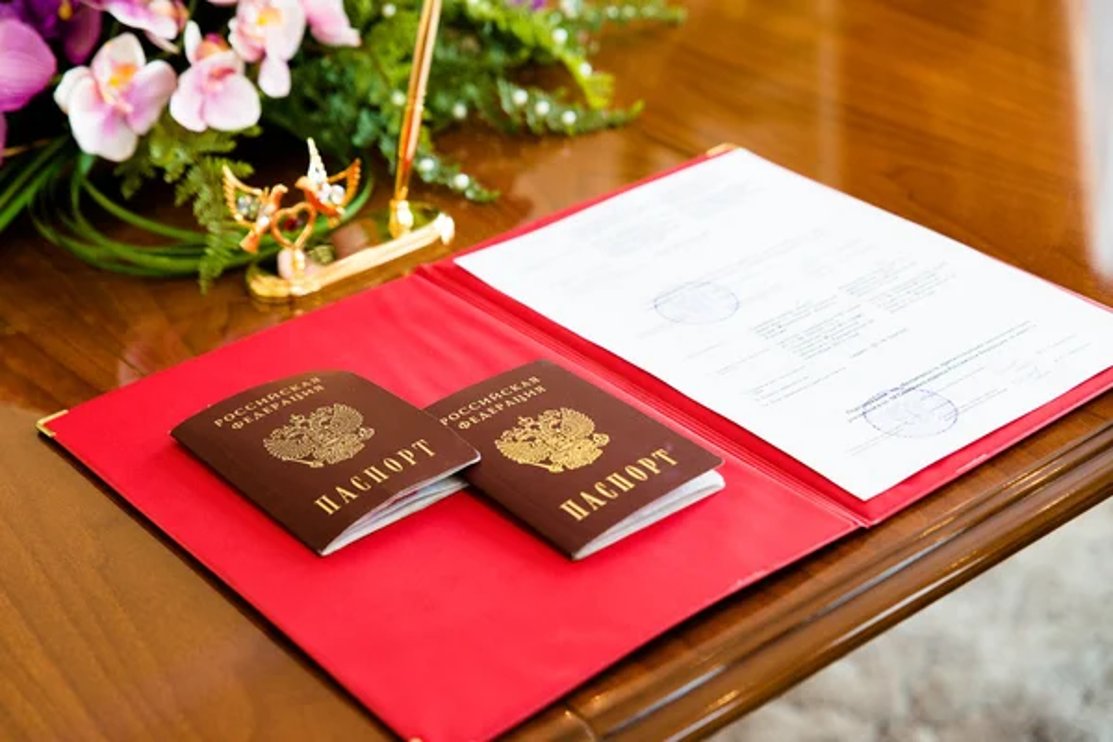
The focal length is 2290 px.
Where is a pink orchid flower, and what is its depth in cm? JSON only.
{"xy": [115, 97], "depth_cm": 121.1}
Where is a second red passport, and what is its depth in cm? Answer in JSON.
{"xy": [574, 457], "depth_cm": 103.4}
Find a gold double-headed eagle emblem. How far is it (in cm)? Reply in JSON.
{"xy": [319, 436], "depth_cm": 104.7}
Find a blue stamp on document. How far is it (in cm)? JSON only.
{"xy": [911, 412], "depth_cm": 108.6}
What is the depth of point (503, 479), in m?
1.024
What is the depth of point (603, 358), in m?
1.142
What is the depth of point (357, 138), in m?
1.329
